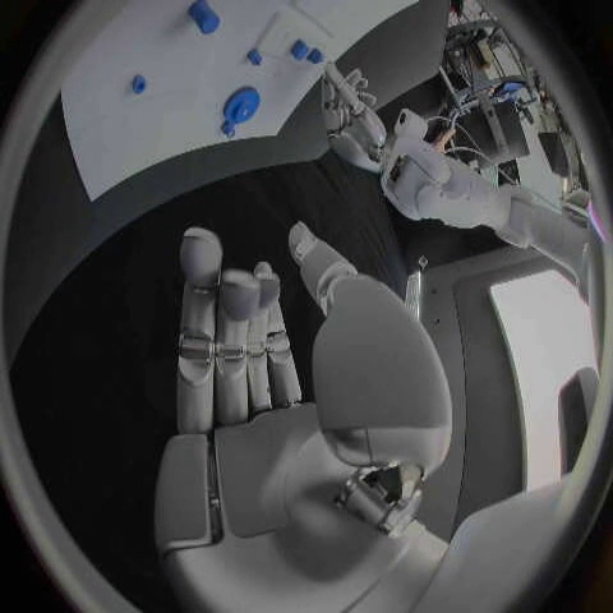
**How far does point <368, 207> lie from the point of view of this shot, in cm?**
175 cm.

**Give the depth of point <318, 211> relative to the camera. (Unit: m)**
1.18 m.

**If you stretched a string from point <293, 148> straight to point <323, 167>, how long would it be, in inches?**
38 in.

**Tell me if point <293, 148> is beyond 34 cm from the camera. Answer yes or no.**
Yes.

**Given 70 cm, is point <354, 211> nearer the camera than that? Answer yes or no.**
No.

